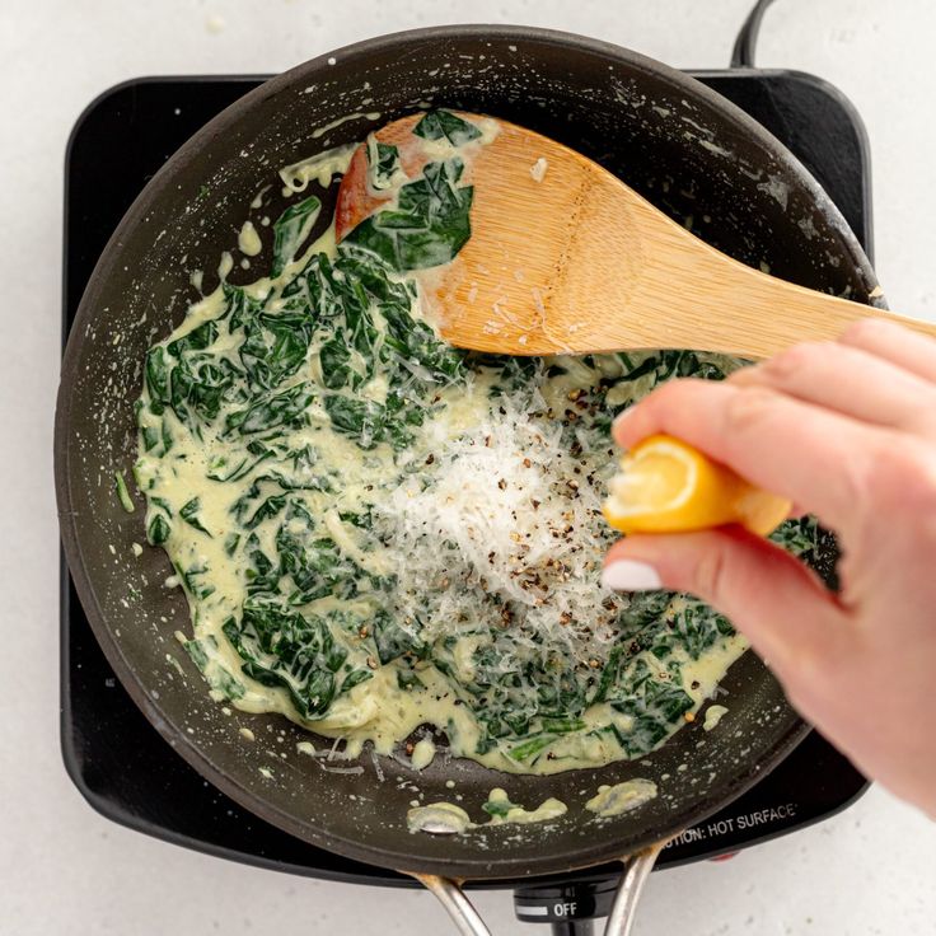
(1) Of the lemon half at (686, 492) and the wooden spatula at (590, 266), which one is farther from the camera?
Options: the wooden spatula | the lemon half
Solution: the wooden spatula
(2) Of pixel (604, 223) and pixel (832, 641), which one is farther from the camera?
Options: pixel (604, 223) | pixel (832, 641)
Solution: pixel (604, 223)
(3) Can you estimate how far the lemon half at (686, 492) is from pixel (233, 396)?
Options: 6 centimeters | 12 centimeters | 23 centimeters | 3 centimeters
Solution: 23 centimeters
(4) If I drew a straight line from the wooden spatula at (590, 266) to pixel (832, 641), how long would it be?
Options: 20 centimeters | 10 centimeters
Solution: 20 centimeters
